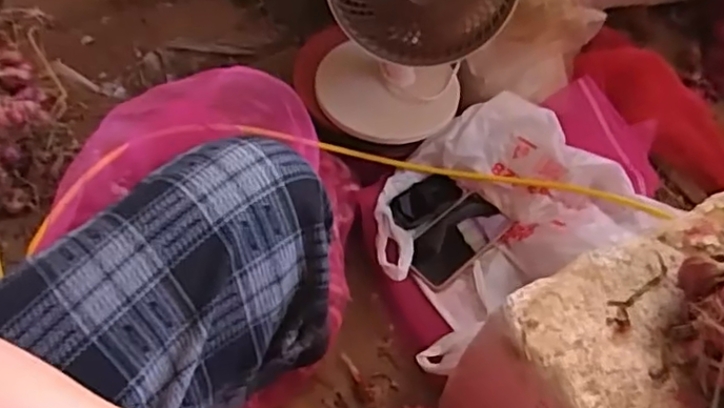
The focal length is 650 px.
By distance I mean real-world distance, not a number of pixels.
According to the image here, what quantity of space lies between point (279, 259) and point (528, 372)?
0.830 feet

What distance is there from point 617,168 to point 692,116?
29.8 centimetres

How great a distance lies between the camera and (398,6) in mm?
785

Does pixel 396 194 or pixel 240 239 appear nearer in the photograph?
pixel 240 239

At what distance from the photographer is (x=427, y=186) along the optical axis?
3.129 feet

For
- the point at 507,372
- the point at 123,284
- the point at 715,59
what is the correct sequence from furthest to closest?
1. the point at 715,59
2. the point at 507,372
3. the point at 123,284

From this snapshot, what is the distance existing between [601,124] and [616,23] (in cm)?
45.7

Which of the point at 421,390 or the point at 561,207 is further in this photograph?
the point at 561,207

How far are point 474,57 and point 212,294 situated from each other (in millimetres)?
680

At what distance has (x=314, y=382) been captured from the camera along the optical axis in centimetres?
82.2

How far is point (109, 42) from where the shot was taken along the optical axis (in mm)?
1241

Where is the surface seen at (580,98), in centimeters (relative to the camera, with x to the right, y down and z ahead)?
(33.8, -16.4, 100.9)

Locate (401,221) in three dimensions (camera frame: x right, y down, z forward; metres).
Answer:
(0.055, 0.024, 0.904)

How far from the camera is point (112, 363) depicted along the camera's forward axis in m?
0.397

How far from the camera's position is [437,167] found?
0.959 meters

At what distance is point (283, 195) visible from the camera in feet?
1.510

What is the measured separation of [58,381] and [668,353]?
0.468 meters

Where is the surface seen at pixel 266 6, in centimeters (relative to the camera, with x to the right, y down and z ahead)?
(-19.6, -40.6, 134.3)

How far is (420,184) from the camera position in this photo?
952 mm

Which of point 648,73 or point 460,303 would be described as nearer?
point 460,303

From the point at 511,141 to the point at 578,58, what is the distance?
32.1cm

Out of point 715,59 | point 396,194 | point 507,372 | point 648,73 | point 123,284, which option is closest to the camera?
point 123,284

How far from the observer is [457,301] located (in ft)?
2.858
